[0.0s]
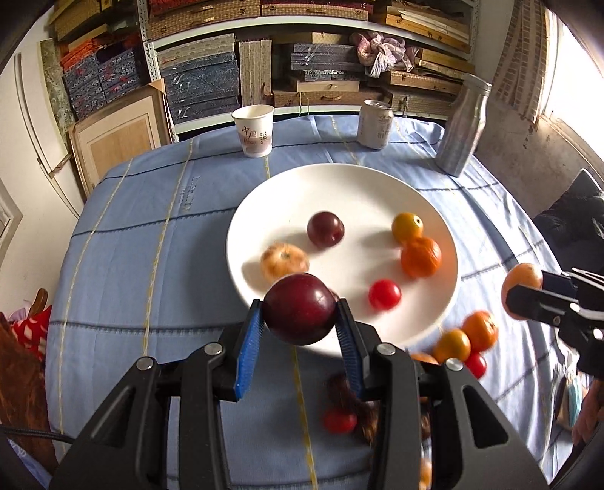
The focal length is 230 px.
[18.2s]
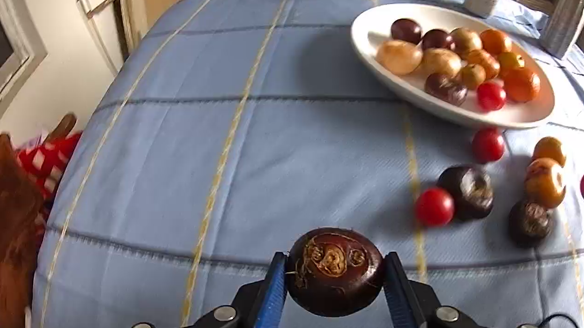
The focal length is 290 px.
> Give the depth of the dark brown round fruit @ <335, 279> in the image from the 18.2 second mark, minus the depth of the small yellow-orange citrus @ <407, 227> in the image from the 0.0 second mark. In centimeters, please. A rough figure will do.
-13 centimeters
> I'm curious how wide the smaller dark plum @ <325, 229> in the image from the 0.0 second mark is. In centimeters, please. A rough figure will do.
4 centimeters
